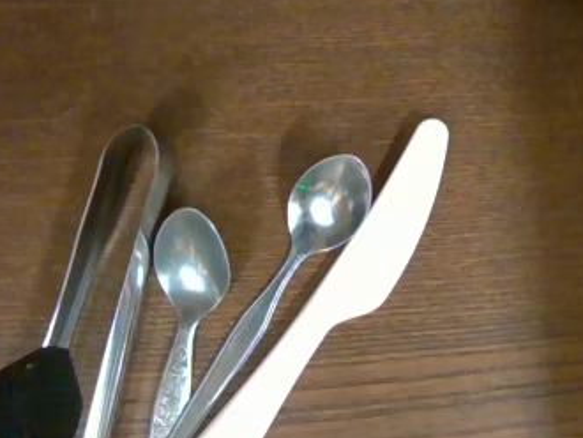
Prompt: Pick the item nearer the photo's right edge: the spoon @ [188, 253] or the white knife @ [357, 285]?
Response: the white knife

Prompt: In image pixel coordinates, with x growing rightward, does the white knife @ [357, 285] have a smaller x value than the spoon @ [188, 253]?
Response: no

